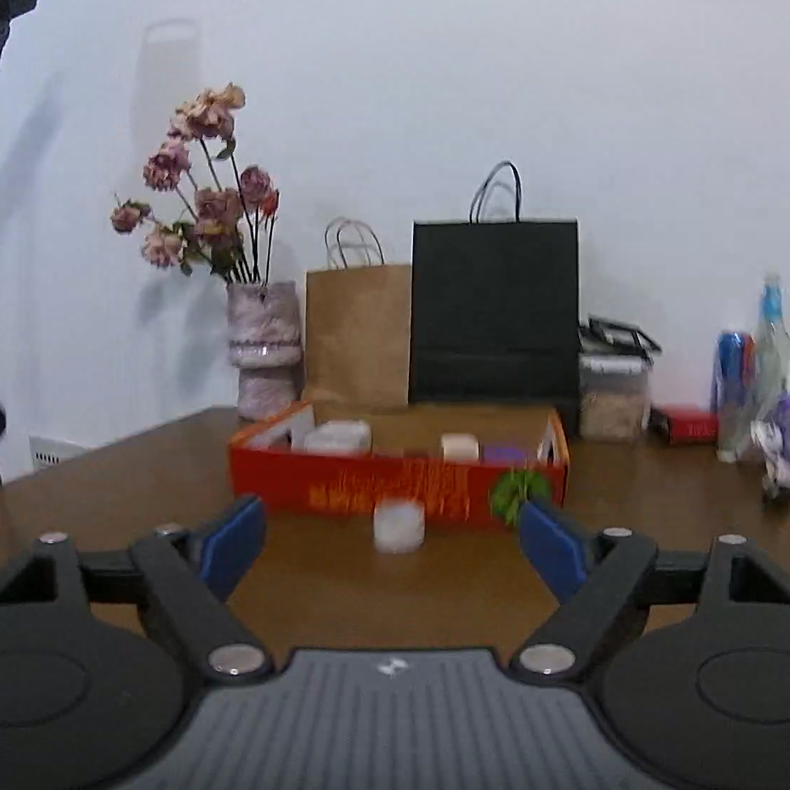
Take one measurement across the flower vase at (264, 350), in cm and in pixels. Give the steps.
Physical span ≈ 12.6 cm
Edges: (229, 352), (301, 349)
Apparent span = √((301 − 229)² + (352 − 349)²) = 72 px
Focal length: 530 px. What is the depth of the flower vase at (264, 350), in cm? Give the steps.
Distance = focal length × physical span / apparent span = 530 × 12.6 / 72 = 92.8 cm
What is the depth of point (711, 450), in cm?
65.7
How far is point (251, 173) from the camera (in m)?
0.76
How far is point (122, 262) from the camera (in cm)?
109.2
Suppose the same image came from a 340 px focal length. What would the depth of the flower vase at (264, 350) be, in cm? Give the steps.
Distance = focal length × physical span / apparent span = 340 × 12.6 / 72 = 59.5 cm
